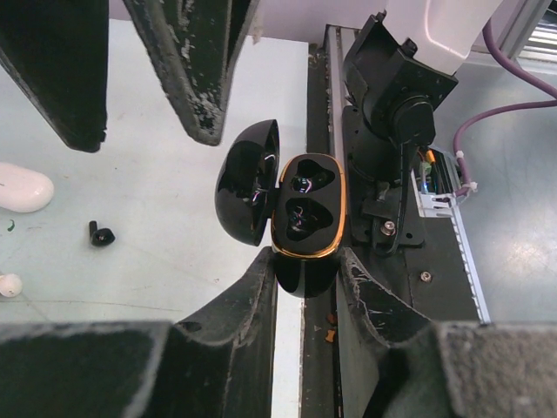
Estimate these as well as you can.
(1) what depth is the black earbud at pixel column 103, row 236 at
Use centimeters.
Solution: 33.1 centimeters
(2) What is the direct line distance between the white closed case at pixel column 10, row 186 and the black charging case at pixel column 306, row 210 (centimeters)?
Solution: 31.9 centimeters
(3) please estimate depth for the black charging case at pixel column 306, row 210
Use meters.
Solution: 0.124 meters
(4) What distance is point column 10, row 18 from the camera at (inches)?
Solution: 5.1 inches
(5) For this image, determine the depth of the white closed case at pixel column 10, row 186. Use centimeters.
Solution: 33.9 centimeters
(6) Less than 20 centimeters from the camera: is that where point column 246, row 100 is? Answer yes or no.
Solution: no
